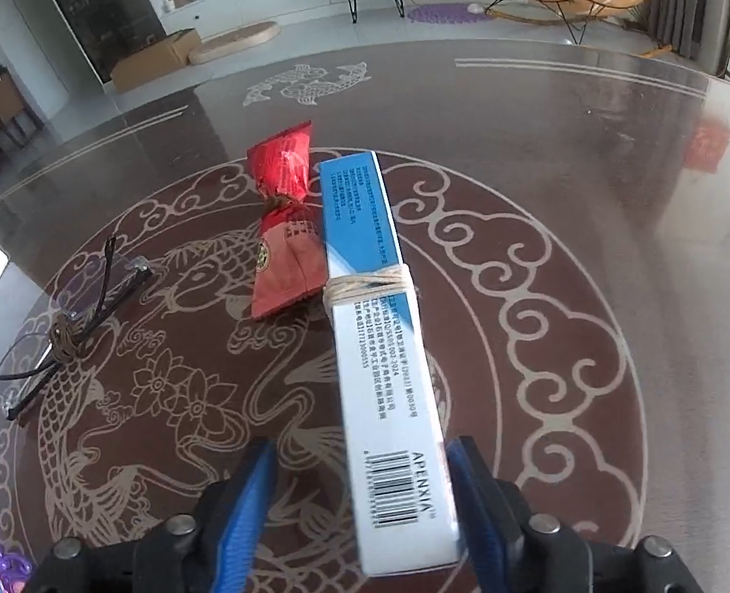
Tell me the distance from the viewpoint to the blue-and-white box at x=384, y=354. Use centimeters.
approximately 10.0 centimeters

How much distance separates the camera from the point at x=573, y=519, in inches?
approximately 4.0 inches

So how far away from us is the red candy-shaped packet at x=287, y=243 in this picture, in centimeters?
approximately 15.6 centimeters

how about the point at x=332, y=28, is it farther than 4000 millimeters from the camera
no

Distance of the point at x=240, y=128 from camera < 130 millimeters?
no

